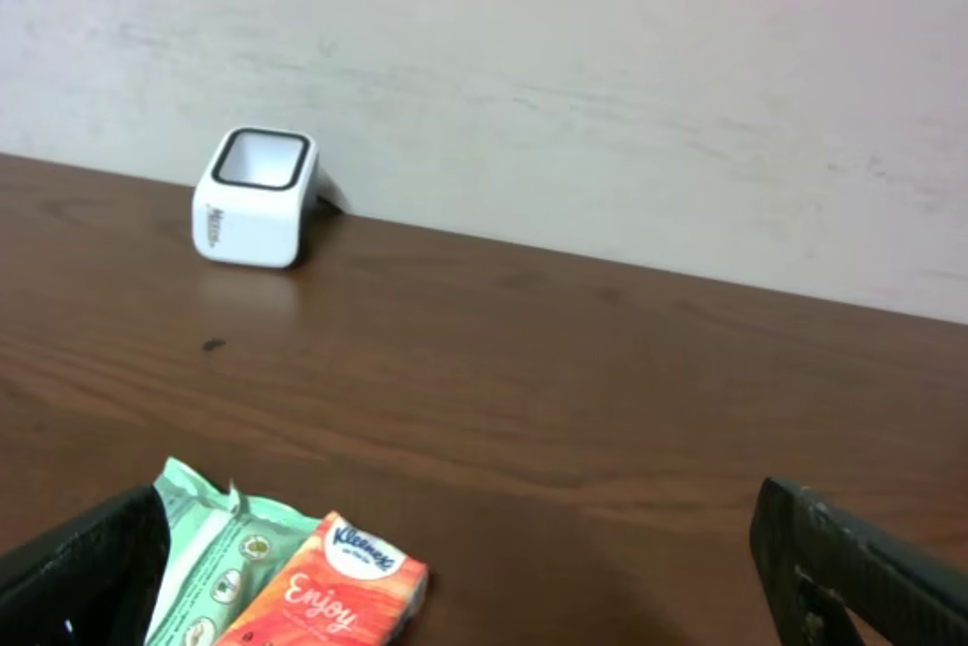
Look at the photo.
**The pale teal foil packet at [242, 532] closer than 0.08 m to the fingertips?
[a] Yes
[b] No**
[b]

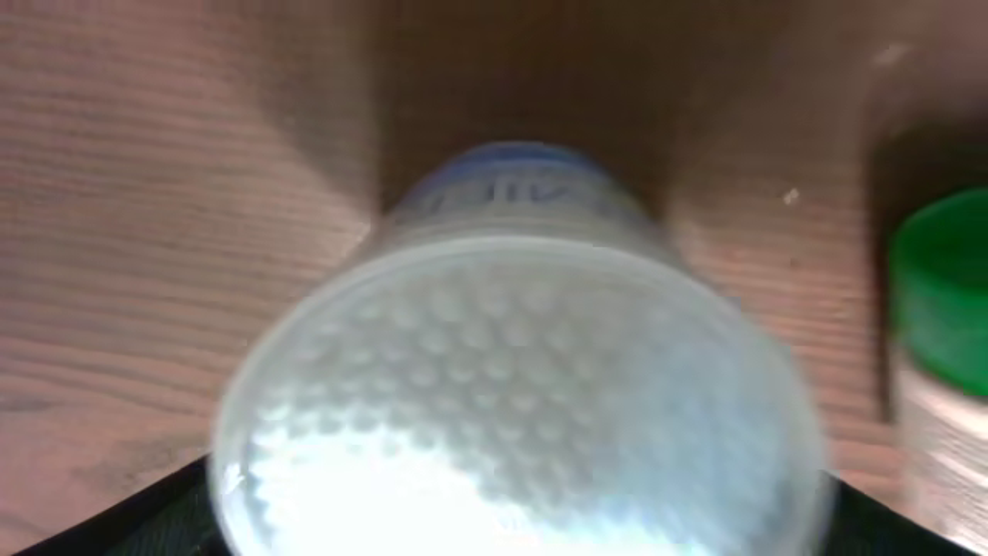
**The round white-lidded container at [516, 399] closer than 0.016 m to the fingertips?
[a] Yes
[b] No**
[b]

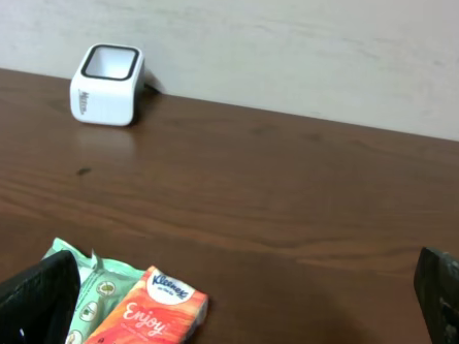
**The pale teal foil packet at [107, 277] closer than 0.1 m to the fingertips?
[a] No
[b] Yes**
[a]

